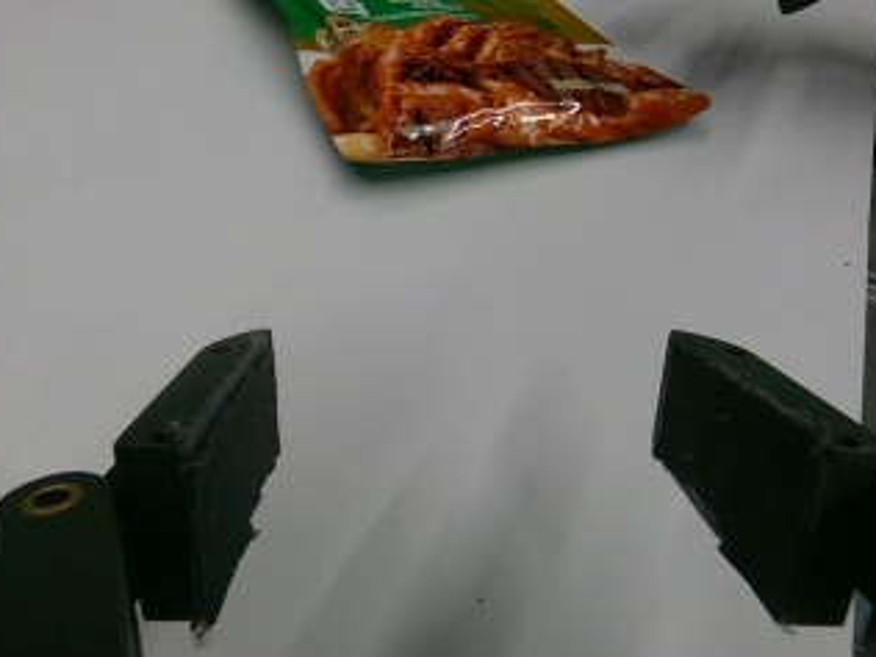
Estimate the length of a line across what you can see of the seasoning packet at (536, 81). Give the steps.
Actual size: about 16.5 cm
Opposite edges: (309, 81), (675, 81)
Size in the image = 675 - 309 = 366 px
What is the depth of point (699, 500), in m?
0.089
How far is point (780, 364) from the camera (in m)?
0.183
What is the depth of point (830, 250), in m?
0.220
